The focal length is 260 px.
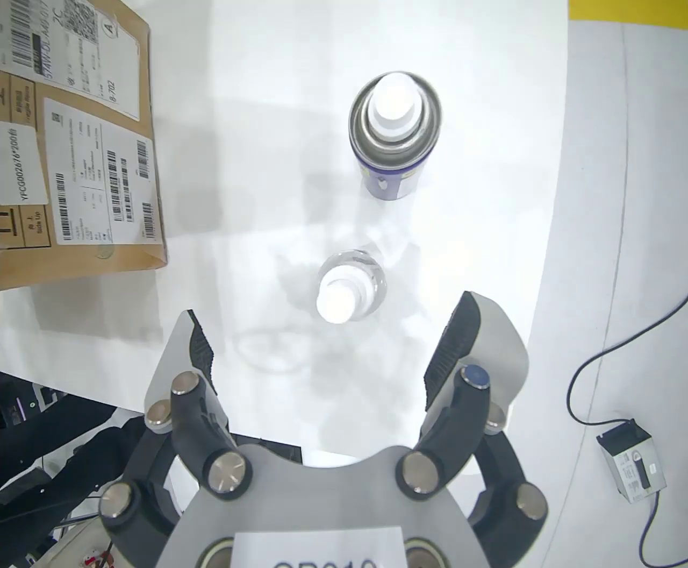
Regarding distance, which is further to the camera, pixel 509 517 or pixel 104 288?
pixel 104 288

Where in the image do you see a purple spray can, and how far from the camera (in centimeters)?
(396,143), 11.6 centimeters

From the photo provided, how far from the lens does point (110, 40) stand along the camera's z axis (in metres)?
0.180

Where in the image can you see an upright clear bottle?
(351, 291)

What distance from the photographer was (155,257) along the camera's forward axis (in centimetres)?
24.9

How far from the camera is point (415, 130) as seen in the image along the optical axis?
112mm

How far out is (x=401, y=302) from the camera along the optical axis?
0.228 metres

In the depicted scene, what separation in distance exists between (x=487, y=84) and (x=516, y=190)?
0.083 m

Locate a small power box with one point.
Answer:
[629, 467]

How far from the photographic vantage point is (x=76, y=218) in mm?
178

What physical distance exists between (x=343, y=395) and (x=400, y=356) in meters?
0.069

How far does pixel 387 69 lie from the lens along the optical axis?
198 millimetres

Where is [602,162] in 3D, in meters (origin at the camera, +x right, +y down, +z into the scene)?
(0.673, -0.301, 0.600)

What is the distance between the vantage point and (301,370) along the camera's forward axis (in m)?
0.260

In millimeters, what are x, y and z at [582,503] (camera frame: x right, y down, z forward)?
(823, 742, 771)

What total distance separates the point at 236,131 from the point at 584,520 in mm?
1459

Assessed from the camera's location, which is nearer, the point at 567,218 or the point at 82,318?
the point at 82,318

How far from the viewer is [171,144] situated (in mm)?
244

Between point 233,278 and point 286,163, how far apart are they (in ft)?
0.392

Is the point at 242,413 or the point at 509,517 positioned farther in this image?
the point at 242,413
